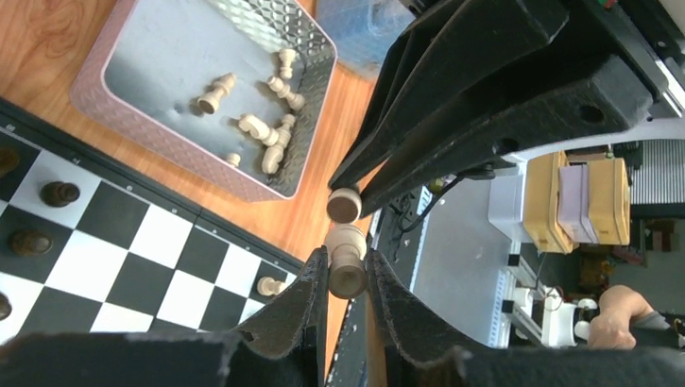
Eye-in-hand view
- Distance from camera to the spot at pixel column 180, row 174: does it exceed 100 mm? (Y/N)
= Y
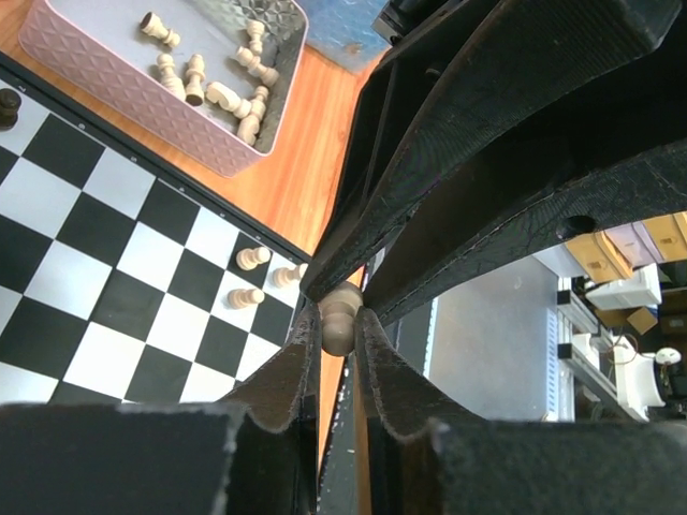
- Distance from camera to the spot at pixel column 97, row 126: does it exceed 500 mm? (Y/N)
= N
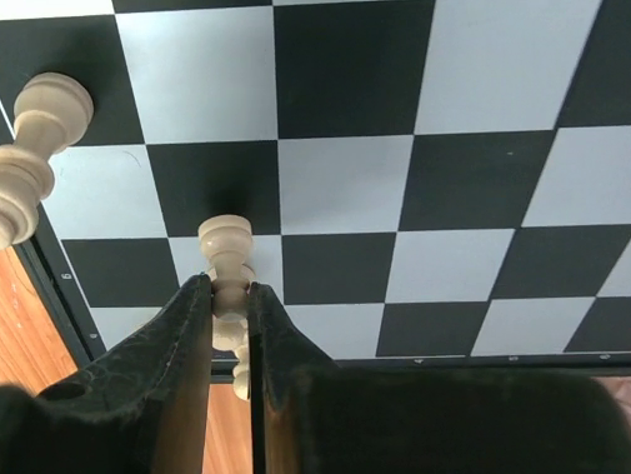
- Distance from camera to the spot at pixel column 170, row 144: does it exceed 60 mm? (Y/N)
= Y
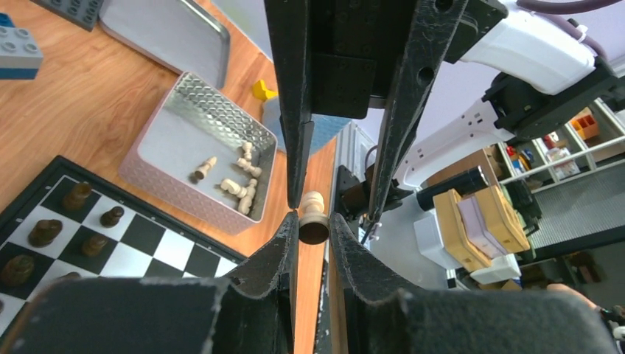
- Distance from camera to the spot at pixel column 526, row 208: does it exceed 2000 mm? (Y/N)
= Y
